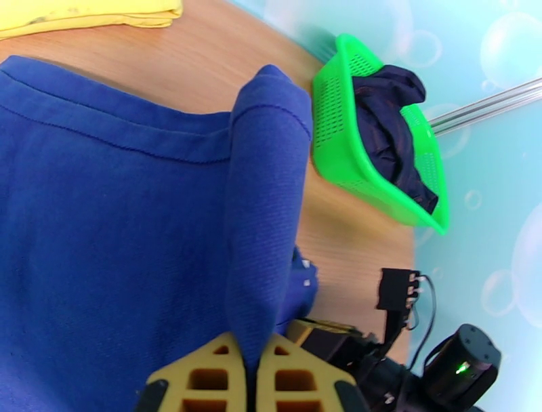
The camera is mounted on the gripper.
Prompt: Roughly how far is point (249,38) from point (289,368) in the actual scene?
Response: 42.2 centimeters

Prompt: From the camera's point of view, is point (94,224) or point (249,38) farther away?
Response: Point (249,38)

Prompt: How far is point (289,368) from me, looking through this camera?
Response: 6.8 centimeters

